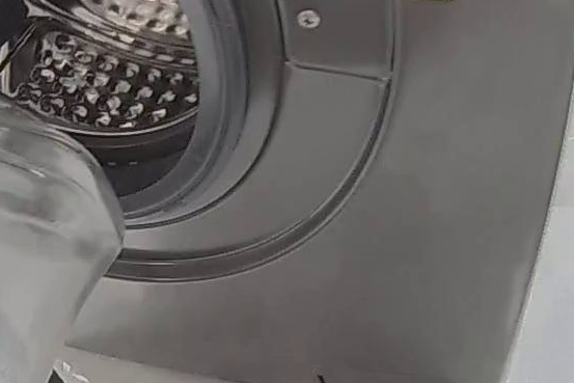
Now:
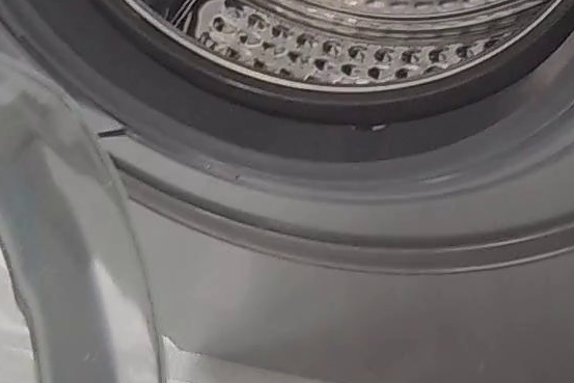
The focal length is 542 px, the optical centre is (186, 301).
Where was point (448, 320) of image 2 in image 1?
[206, 316]
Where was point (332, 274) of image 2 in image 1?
[108, 280]
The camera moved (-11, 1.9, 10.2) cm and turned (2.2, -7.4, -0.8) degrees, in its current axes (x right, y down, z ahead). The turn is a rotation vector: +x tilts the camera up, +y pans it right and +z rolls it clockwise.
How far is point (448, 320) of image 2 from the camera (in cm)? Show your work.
Match in image 1: (206, 316)
Lens distortion: too large to triangulate
Depth ≈ 36.4 cm
